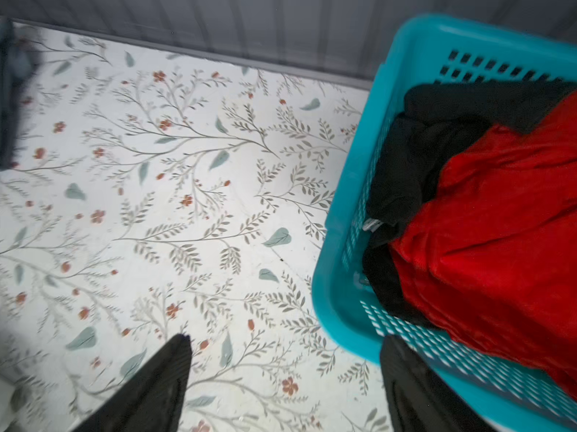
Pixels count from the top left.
Compute the left/right, up/down and forward/back components of the move to the black shirt at pixel (419, 157), in the hand frame. Reply in plain English. Answer: It's 127 millimetres to the right, 23 millimetres up and 164 millimetres forward.
